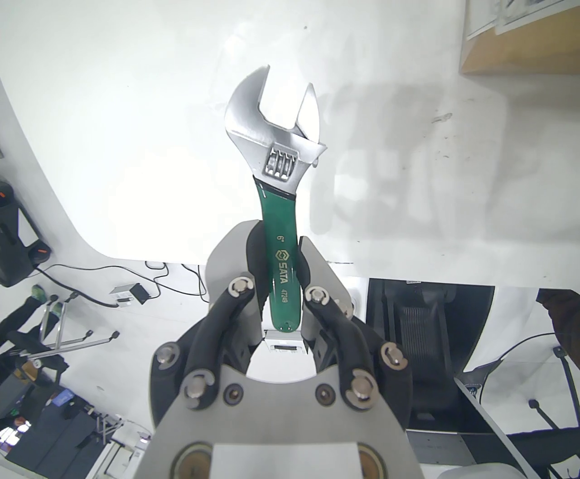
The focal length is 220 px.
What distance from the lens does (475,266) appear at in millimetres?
196

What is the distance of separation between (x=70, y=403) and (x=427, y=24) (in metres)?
6.19

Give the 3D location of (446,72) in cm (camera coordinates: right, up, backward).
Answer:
(10.9, 11.1, -13.1)

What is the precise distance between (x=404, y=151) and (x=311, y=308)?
0.15 m

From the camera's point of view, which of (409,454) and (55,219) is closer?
(409,454)

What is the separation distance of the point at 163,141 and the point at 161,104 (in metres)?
0.03

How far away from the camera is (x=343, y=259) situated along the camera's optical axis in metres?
0.22

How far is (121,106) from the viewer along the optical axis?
19.0cm

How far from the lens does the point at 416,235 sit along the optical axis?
0.636ft

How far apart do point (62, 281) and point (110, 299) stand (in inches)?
18.01

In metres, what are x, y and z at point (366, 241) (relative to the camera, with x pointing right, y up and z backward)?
(0.082, 0.000, -0.208)

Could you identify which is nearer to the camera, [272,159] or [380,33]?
[272,159]

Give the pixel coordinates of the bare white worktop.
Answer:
(135, 113)

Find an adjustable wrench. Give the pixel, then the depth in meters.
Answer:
(276, 180), 0.107 meters

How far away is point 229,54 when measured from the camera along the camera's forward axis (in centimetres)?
15.3

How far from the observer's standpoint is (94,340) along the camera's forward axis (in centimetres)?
205.7

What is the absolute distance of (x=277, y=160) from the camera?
4.02 inches

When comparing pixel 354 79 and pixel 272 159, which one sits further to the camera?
pixel 354 79

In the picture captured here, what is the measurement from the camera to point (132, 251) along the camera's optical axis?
28.6cm
